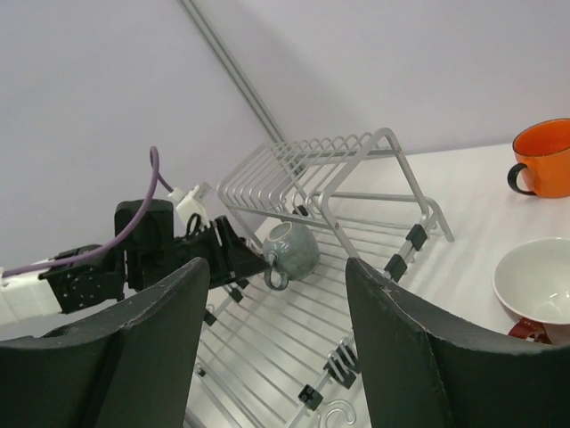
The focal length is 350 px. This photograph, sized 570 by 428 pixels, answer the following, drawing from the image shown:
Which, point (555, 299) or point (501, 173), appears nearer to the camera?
point (555, 299)

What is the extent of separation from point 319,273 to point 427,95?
0.420 m

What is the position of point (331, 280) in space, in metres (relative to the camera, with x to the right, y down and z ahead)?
(0.088, 0.118, 0.652)

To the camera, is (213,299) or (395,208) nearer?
(395,208)

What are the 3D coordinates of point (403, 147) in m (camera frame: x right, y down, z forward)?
(0.283, -0.166, 0.833)

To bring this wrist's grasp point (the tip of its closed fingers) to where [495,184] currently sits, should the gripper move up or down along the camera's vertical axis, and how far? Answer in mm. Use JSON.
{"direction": "up", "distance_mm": 78}

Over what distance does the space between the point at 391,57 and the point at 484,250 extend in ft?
1.361

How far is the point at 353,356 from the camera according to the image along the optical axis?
0.437 metres

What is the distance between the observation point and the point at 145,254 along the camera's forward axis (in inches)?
17.45

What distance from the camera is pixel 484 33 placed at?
1.868 ft

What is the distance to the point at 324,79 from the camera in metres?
0.828

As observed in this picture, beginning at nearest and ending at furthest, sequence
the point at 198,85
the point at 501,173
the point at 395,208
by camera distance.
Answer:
the point at 501,173
the point at 395,208
the point at 198,85

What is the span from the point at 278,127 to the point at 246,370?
2.303 ft

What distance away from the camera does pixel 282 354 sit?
580mm

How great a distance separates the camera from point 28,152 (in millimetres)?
693

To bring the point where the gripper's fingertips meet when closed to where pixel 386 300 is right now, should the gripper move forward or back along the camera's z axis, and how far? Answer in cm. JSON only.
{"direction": "back", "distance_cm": 5.2}

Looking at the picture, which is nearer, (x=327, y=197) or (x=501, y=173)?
(x=327, y=197)

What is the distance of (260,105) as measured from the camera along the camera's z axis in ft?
3.332

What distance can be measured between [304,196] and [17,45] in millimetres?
644

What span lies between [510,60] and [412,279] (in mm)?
400

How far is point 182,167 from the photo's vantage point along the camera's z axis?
893 mm

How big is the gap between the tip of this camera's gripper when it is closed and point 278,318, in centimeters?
53.3

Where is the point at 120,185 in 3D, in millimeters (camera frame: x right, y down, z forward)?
(-379, -72, 801)

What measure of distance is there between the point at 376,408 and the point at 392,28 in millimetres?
707

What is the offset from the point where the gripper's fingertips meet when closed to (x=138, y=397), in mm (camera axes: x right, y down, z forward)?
(-29, 20, -72)

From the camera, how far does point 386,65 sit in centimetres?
70.9

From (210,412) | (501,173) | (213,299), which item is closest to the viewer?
(210,412)
